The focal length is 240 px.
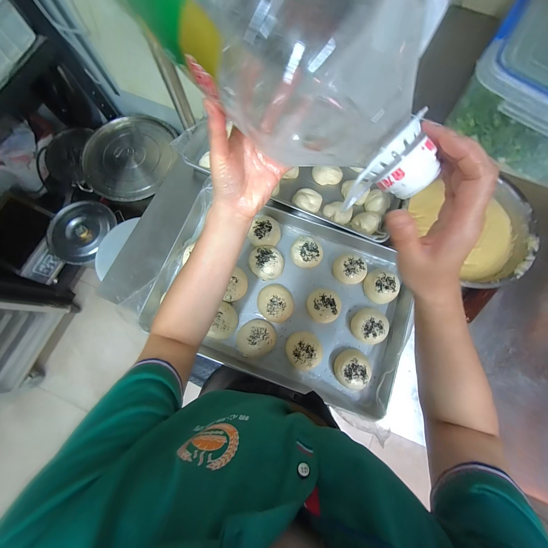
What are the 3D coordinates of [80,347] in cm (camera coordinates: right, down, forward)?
(-116.4, 44.1, 142.5)

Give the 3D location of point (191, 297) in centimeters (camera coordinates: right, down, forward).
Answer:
(-11.2, 3.2, 32.0)

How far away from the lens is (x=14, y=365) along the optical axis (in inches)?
46.02

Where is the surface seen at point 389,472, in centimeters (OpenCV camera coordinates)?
(12.2, 20.9, 25.0)

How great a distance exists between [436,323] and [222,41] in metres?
0.298

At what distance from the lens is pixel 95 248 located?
1124mm

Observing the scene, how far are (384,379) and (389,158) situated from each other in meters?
0.504

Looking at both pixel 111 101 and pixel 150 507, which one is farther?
pixel 111 101

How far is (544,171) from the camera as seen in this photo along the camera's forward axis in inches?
13.70

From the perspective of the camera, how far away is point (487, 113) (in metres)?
0.337

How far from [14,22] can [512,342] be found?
1765 mm

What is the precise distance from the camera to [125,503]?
16.2cm

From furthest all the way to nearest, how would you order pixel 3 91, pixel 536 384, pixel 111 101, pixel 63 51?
pixel 111 101
pixel 63 51
pixel 3 91
pixel 536 384

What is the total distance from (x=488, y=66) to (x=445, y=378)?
0.385 metres

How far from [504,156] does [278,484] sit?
20.32 inches

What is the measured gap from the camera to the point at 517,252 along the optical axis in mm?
585

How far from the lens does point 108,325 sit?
4.807ft

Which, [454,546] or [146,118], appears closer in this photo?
[454,546]

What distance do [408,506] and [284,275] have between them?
473 millimetres

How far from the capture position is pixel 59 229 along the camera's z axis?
1.101 metres

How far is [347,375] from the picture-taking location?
538 mm

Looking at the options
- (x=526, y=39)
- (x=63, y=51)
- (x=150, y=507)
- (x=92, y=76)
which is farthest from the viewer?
(x=92, y=76)

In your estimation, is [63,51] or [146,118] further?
[146,118]
